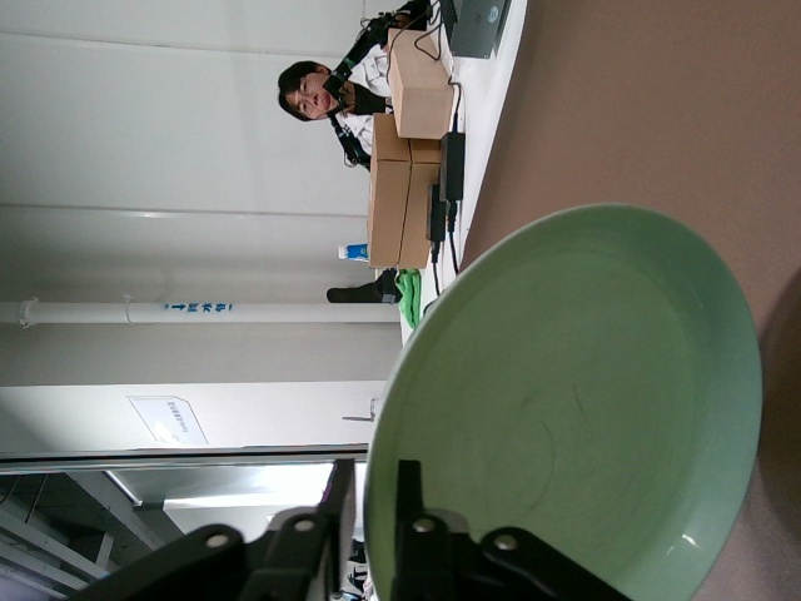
Aligning the TCP with the green plate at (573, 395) requires a shift to the right.
Measured in the wrist cam image, the green plate's vertical distance from the end effector's aim line is 2.5 cm up.
Depth-wise, along the approach, the green plate lies in front of the fingers by 2.7 cm.
